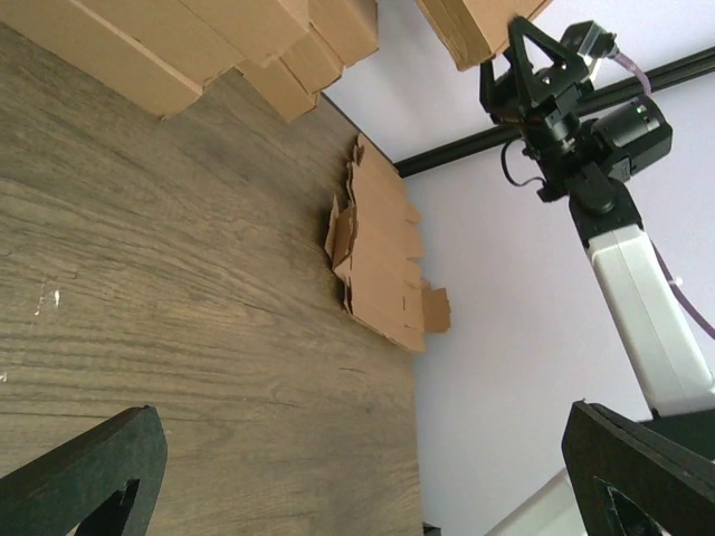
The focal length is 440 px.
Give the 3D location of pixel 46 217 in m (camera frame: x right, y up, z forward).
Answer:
(-0.238, 0.041, 0.327)

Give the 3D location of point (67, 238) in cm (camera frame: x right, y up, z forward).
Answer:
(-22.9, 2.6, 33.7)

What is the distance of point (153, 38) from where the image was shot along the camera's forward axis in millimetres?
352

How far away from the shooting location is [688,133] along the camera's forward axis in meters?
0.73

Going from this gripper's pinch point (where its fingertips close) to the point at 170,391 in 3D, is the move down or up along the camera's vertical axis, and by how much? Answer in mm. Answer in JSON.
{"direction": "down", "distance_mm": 71}

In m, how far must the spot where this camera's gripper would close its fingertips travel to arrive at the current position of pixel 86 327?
0.32

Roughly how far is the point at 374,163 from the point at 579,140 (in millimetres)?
422

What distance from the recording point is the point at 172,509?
1.188 feet

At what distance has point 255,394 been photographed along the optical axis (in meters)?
0.47

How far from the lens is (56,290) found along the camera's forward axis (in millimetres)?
322

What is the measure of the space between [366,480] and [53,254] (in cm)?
48.3

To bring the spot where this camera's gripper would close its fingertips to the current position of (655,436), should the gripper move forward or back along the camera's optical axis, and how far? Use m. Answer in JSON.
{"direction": "back", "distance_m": 0.022}

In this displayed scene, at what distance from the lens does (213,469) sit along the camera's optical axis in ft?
1.33

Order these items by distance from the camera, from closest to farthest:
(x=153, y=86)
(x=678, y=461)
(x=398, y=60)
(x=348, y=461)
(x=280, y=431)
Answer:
(x=678, y=461) < (x=153, y=86) < (x=280, y=431) < (x=348, y=461) < (x=398, y=60)

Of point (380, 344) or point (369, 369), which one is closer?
point (369, 369)

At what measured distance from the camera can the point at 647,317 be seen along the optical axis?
15.94 inches

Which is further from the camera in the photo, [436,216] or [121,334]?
[436,216]

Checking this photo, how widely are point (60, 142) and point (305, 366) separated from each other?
0.35m

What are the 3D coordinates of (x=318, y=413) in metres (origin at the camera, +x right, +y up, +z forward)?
(-0.054, -0.179, 0.553)

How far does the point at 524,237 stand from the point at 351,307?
397 mm

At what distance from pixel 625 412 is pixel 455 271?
0.38 metres

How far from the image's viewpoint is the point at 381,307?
73.3 cm

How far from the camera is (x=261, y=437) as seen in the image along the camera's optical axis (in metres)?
0.47

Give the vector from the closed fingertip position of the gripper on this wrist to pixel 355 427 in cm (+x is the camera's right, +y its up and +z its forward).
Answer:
(-0.9, -18.5, 52.3)

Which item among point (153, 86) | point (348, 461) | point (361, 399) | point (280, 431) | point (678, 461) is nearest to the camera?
point (678, 461)

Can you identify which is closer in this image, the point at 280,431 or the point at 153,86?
the point at 153,86

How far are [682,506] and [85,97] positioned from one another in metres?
0.46
